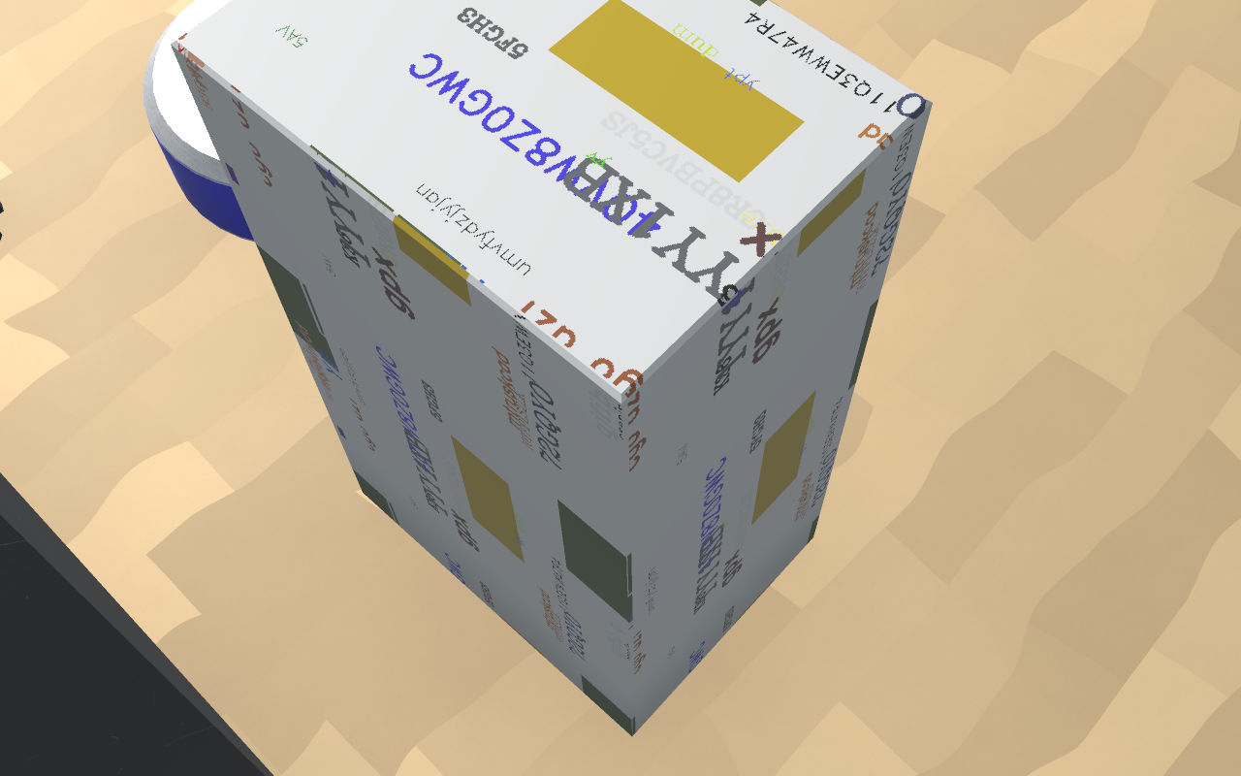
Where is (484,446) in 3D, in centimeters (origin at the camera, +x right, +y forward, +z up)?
(-2.4, 24.3, -1.0)

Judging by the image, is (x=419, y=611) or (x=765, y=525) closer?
(x=765, y=525)

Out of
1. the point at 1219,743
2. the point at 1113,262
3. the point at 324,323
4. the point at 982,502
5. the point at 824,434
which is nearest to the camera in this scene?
the point at 324,323

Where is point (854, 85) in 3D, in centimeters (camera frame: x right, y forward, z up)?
(3.5, 20.5, 4.5)

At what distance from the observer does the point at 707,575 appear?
0.925ft

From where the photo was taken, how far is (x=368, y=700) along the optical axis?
13.05 inches

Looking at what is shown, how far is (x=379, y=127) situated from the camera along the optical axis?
0.665ft

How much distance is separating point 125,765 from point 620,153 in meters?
0.117

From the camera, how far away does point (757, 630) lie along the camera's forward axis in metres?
0.339

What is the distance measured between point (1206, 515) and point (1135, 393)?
3.8cm

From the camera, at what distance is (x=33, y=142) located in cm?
41.8

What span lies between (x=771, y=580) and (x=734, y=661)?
0.022 metres

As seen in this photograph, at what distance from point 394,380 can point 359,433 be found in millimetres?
58

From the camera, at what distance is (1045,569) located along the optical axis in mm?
345

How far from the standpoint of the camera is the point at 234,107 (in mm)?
211

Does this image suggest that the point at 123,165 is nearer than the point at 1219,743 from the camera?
No

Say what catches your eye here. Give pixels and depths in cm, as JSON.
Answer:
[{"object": "box", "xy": [573, 287], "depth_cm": 18.8}]

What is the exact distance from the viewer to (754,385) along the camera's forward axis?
0.223 metres
